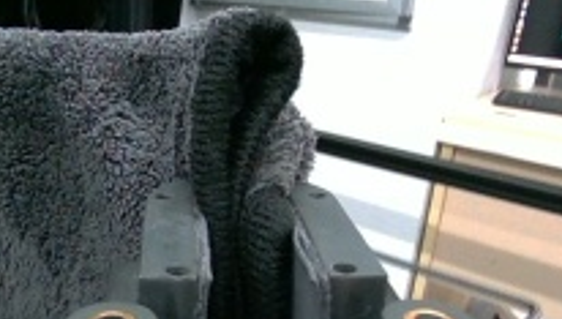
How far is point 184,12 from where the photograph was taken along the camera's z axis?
1.67 m

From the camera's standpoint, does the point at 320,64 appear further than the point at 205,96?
Yes

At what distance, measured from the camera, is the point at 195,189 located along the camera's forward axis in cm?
9.8

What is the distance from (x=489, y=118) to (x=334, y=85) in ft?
1.18

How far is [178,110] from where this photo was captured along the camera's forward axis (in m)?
0.12

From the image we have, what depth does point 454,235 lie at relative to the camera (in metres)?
1.47

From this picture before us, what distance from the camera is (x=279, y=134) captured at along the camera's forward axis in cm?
11.4

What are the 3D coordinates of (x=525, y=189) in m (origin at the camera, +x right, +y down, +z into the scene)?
(0.388, 0.051, 1.030)

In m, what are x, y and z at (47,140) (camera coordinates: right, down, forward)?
(-0.060, -0.005, 0.147)

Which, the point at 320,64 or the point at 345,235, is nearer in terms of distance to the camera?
the point at 345,235

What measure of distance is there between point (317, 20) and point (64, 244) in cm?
141.6

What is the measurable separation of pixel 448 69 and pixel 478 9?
0.20m

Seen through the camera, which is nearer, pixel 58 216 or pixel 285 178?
pixel 285 178

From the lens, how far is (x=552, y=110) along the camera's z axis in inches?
57.44

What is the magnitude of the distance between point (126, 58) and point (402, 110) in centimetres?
134.7

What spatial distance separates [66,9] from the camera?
1.46 m

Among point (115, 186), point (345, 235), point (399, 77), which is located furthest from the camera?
point (399, 77)

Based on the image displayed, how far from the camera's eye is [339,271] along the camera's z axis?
79 mm

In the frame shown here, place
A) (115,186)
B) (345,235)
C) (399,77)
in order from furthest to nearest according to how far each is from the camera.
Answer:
1. (399,77)
2. (115,186)
3. (345,235)

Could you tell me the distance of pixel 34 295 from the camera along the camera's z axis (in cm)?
14.9

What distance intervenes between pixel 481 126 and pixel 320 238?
4.370ft

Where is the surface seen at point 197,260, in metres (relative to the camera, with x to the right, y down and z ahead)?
(-0.011, 0.014, 0.078)
